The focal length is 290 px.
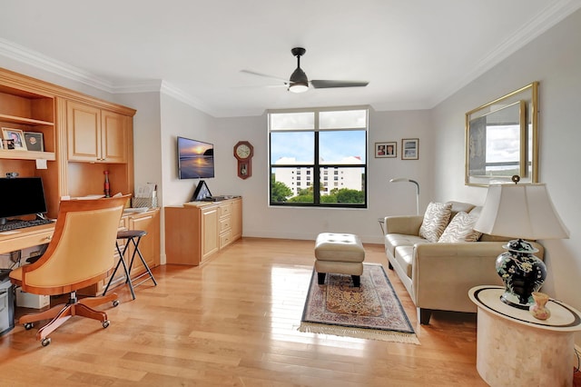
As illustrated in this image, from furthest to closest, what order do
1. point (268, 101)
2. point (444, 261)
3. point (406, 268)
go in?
1. point (268, 101)
2. point (406, 268)
3. point (444, 261)

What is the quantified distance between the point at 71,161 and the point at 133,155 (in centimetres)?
85

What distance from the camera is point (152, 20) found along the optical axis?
2359 mm

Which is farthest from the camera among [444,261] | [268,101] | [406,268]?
[268,101]

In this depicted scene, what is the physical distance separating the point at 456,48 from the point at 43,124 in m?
4.28

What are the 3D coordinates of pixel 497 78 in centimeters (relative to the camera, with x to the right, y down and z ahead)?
(216, -120, 299)

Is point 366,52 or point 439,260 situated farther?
point 366,52

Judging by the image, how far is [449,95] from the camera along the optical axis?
4227 millimetres

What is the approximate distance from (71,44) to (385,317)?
154 inches

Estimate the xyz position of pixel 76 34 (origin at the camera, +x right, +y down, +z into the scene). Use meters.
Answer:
(-1.93, -1.43, 2.59)

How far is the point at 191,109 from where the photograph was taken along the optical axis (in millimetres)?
4781

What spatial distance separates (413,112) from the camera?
16.6 feet

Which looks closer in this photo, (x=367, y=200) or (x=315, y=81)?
(x=315, y=81)

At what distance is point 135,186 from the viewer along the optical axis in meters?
3.96

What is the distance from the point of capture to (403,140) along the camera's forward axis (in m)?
5.12

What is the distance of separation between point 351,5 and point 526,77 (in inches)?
67.4

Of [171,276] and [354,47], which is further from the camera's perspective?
[171,276]

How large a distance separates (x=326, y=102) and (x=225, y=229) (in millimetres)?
2816

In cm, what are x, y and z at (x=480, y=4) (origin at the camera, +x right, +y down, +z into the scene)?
(142, -140, 213)

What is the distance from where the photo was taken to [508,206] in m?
1.72

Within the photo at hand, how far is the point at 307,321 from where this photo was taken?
8.05 ft

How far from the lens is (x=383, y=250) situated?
4797 millimetres

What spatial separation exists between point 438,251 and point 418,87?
2.86m
